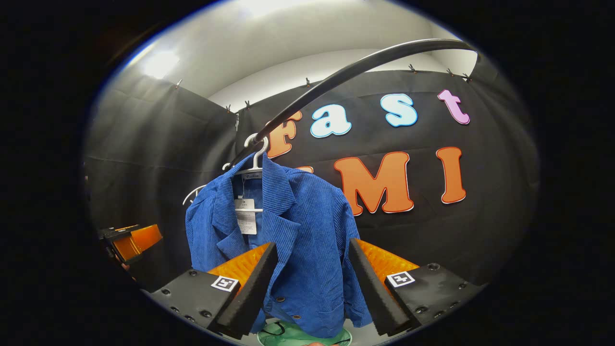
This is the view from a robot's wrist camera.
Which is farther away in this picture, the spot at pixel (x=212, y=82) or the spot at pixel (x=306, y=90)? the spot at pixel (x=212, y=82)
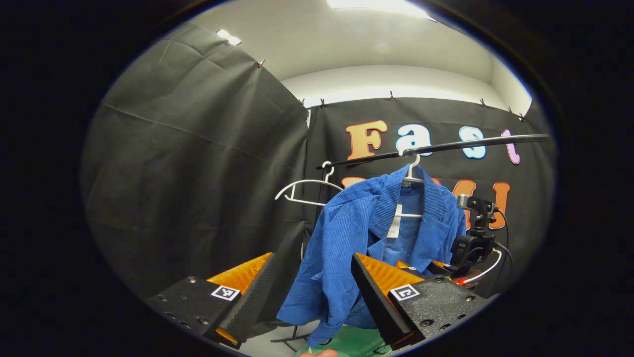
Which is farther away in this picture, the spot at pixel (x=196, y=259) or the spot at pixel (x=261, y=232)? the spot at pixel (x=261, y=232)
